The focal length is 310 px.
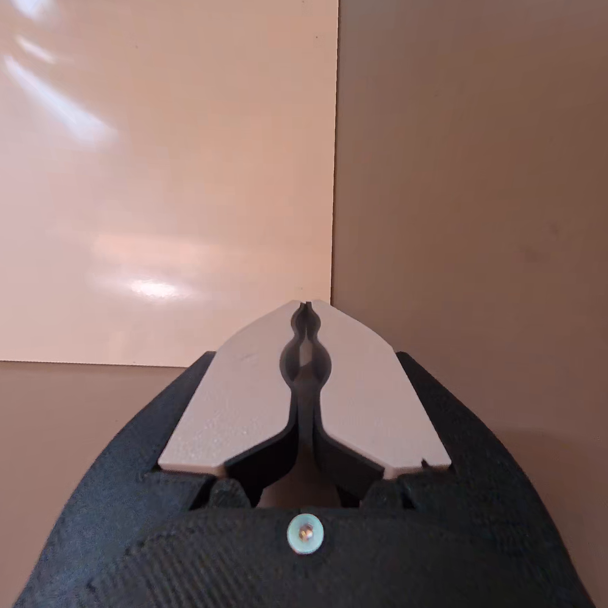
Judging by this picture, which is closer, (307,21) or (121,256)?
(121,256)

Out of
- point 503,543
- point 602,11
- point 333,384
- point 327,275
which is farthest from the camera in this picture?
point 602,11

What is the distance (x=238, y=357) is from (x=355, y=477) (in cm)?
4.7

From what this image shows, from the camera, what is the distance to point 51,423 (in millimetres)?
142

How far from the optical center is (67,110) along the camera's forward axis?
0.173 m

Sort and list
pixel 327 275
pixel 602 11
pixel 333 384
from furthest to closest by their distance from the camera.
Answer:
pixel 602 11
pixel 327 275
pixel 333 384

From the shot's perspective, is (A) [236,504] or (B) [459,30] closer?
(A) [236,504]

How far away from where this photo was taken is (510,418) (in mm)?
136

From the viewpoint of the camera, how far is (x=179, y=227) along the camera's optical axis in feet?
0.521

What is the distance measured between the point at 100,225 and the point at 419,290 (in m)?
0.164

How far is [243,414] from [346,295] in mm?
91

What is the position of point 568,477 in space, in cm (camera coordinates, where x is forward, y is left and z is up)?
(13.0, -11.9, -7.8)

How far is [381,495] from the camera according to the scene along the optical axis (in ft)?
0.183

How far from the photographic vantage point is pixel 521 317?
0.478ft

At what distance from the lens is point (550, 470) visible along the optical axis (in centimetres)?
13.1

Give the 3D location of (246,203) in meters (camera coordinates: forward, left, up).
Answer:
(0.161, 0.029, 0.050)

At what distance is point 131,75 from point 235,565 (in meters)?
0.226

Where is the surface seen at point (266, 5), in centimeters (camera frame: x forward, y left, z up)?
(18.3, 2.1, 16.5)

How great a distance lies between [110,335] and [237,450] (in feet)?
0.383

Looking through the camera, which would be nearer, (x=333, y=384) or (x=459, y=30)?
(x=333, y=384)

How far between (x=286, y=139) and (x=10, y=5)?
0.179 meters

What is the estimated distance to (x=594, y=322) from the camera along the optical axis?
0.144 meters

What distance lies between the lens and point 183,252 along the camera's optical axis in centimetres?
15.6
